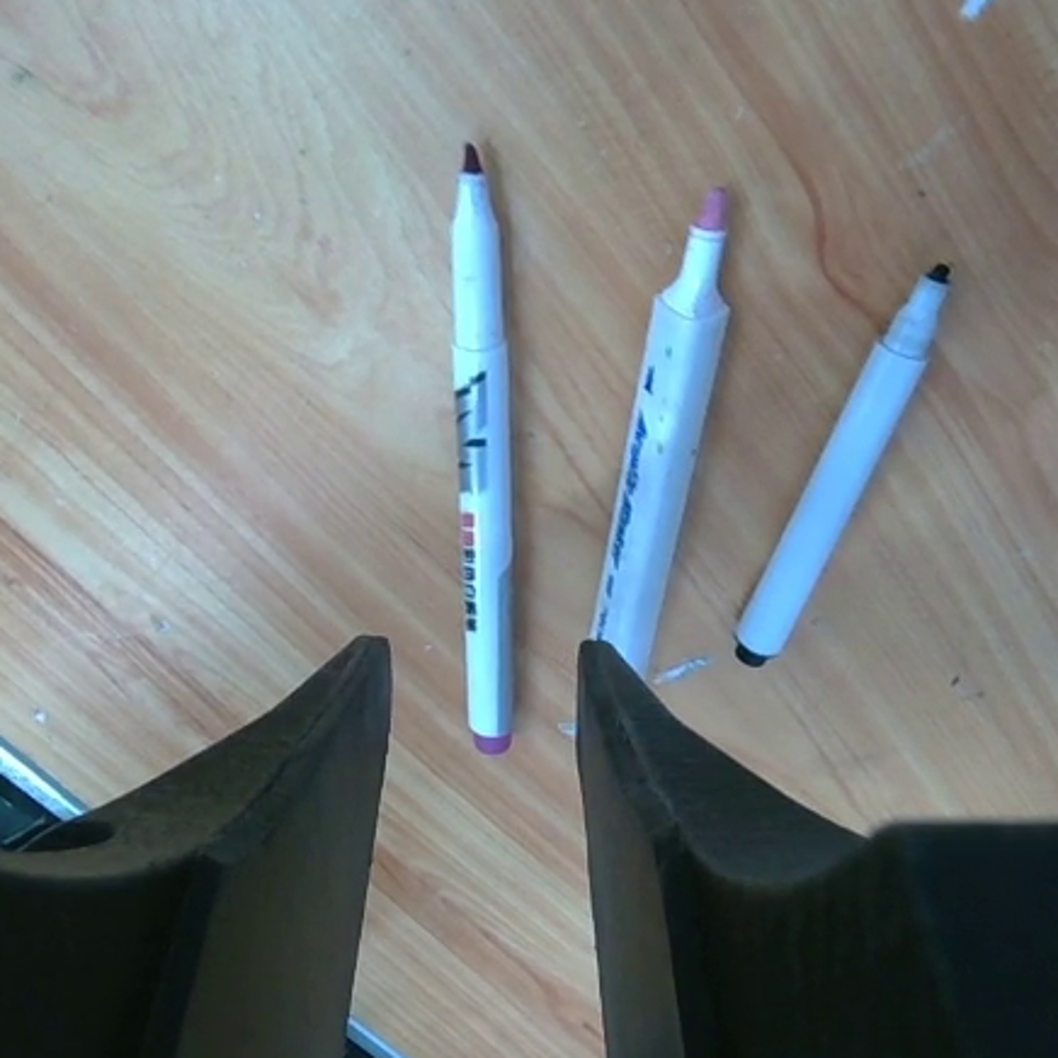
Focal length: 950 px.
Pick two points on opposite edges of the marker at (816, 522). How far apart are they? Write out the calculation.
Real size ≈ 8.5 cm
Edge pixels: (746, 663), (946, 264)
Size in pixels = √((946 - 746)² + (663 - 264)²) = 446 px
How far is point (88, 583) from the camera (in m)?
0.23
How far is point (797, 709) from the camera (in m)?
0.21
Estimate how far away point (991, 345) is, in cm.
15.8
